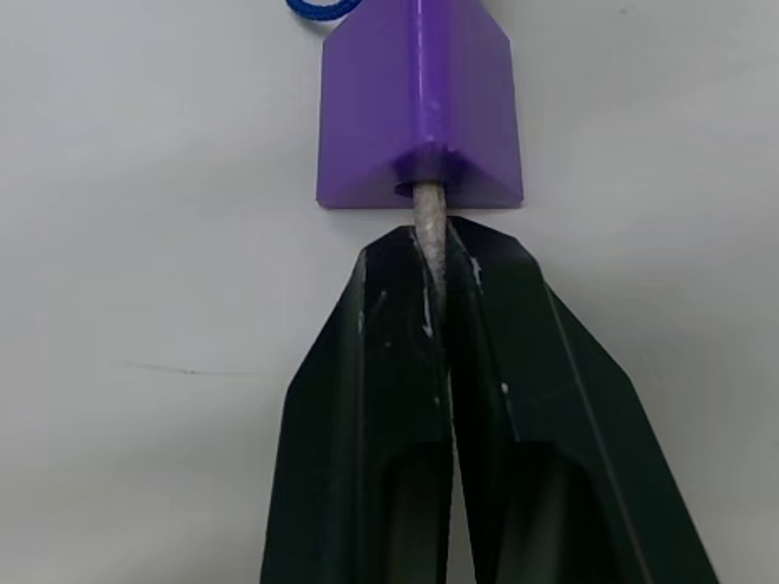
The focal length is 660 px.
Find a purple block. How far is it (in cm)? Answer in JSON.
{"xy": [418, 107], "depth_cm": 8.5}
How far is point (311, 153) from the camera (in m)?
0.108
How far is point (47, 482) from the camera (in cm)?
9.2
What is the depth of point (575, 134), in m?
0.108
